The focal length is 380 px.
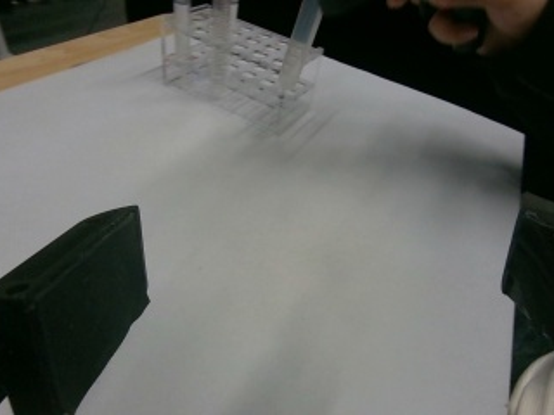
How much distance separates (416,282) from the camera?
28.4 centimetres

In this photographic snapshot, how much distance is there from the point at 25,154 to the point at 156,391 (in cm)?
23.6

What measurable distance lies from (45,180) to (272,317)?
21.1 centimetres

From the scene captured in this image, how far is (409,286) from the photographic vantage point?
0.918ft

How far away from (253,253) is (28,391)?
220 millimetres

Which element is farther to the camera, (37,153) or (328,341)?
(37,153)

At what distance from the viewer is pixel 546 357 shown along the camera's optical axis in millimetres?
246

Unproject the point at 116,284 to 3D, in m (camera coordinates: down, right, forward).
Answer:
(0.016, -0.033, 0.078)

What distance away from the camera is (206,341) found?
22.7cm

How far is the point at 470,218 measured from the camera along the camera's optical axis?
1.143 feet

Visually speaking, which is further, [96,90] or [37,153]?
[96,90]

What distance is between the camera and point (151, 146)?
354mm

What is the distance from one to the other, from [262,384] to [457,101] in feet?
1.760

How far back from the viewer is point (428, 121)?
47.2cm

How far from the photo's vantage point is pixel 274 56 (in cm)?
37.6

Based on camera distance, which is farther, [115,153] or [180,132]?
[180,132]

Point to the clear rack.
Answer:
(243, 59)

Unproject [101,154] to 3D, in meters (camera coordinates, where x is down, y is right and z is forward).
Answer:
(-0.046, -0.154, 0.333)
